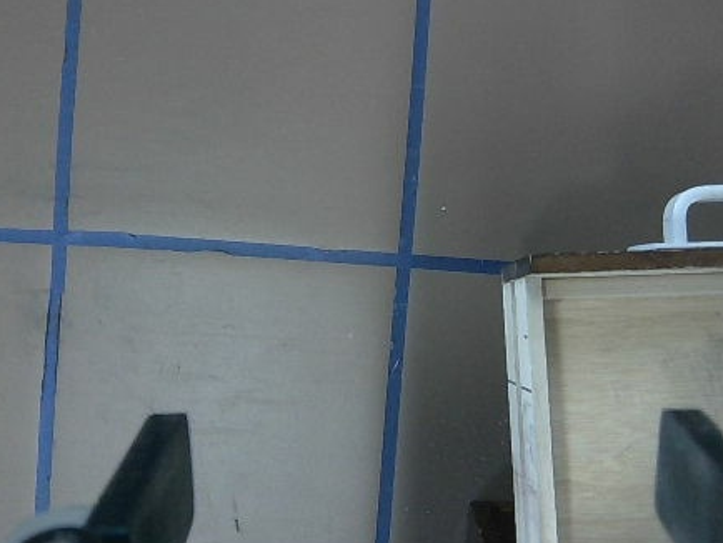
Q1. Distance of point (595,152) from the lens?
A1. 533 mm

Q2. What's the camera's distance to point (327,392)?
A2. 545 mm

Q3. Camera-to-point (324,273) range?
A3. 539 mm

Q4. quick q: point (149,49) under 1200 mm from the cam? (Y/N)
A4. Y

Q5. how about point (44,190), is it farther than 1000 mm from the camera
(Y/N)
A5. N

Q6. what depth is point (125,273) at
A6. 540 mm

